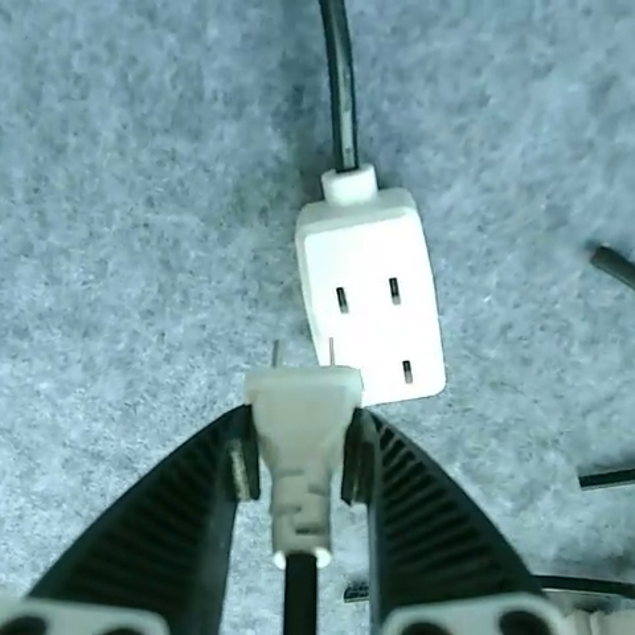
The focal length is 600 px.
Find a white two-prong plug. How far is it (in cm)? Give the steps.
Location: (302, 398)
Endpoints: (303, 368), (303, 552)
Size in the image = 552 - 368 = 184 px
Actual size: about 3.6 cm
Depth = focal length * actual size / size in the image = 600 * 3.6 / 184 = 11.7 cm
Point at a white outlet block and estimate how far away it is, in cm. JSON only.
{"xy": [371, 311], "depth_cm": 13.8}
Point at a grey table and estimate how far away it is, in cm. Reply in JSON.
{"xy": [40, 199], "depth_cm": 15.5}
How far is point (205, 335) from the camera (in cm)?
16.6
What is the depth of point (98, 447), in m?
0.189
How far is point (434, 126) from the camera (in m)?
0.135
